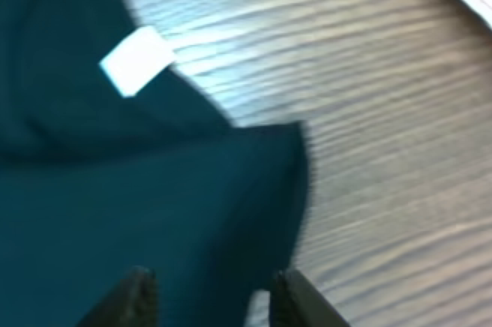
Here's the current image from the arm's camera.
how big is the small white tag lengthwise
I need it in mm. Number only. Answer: 40
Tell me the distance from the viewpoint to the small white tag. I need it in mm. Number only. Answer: 297
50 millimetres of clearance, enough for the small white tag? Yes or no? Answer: Yes
